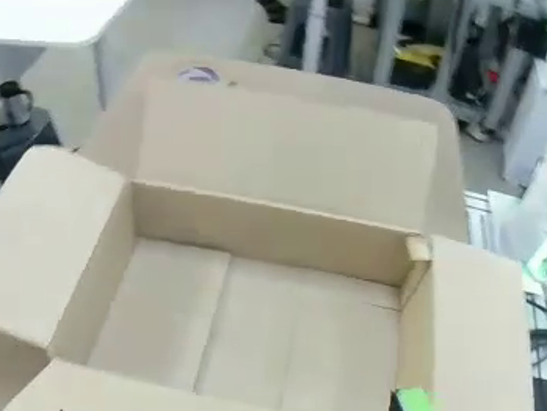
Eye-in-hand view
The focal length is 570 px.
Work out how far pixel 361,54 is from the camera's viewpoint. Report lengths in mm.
2964 millimetres.
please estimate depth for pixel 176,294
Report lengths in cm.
66.2 centimetres.
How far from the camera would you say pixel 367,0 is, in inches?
137.0 inches.
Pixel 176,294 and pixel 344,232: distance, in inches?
8.3 inches.
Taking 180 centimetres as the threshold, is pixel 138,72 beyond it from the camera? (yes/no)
No.
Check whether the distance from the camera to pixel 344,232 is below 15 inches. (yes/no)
No.
